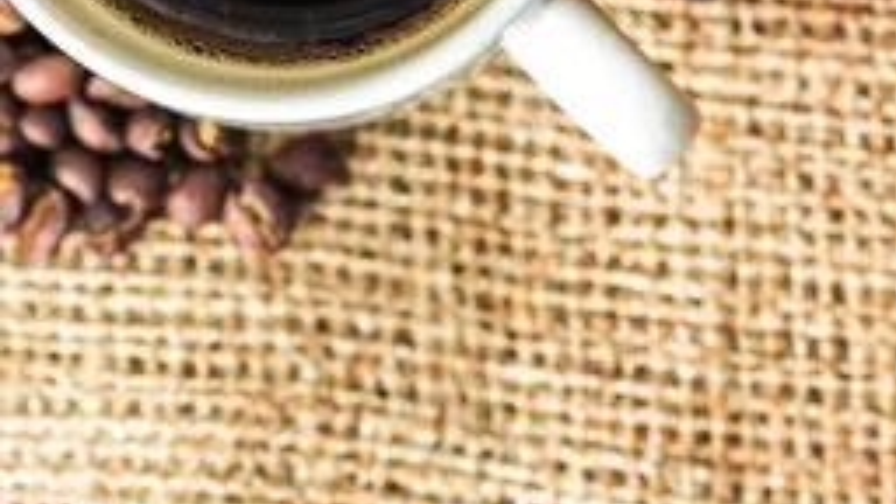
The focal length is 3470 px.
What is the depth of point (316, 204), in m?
0.526
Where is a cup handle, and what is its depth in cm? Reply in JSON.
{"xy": [603, 82], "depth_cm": 43.9}
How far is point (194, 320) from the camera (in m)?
0.524
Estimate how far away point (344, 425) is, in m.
0.522
